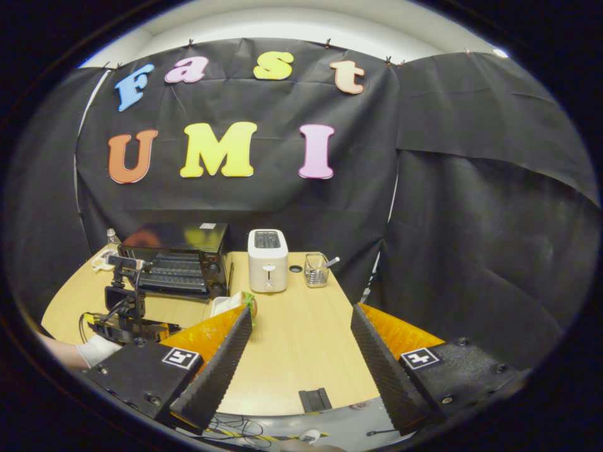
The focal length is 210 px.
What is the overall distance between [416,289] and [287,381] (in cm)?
78.7

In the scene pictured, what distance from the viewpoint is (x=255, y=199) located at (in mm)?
936

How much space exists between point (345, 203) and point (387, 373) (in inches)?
39.43

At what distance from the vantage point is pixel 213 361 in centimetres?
6.7

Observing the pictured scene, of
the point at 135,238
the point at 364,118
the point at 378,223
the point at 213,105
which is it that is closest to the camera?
the point at 135,238

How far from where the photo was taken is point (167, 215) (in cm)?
86.4

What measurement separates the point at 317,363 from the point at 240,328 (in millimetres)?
408

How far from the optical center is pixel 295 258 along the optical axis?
882 mm

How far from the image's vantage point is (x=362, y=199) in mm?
1030

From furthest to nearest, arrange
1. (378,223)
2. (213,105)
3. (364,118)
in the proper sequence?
(378,223), (364,118), (213,105)

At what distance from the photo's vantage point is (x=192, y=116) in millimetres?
750

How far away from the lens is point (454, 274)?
62.7 centimetres

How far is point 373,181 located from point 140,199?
1246mm

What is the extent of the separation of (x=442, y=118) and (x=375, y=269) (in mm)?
1048

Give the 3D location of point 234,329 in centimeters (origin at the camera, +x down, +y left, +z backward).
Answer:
(7.1, 4.0, -10.2)

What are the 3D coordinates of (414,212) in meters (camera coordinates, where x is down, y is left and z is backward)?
(-0.078, -0.553, -0.881)

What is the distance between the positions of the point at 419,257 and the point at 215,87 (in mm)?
1389

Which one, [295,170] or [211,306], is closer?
[211,306]

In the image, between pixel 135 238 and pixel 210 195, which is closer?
pixel 135 238

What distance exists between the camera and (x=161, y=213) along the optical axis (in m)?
0.854

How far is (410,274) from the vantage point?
2.910ft

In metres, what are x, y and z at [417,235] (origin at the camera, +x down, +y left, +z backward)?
(0.046, -0.559, -0.859)

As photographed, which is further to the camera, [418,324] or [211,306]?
[418,324]
